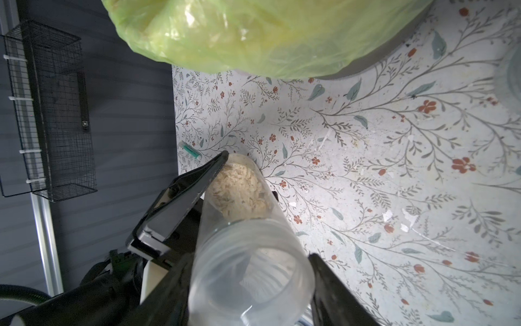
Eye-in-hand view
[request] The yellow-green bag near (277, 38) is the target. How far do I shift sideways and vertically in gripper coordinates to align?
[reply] 1.2 centimetres right, 9.7 centimetres up.
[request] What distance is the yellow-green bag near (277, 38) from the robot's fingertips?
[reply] 10.7 centimetres.
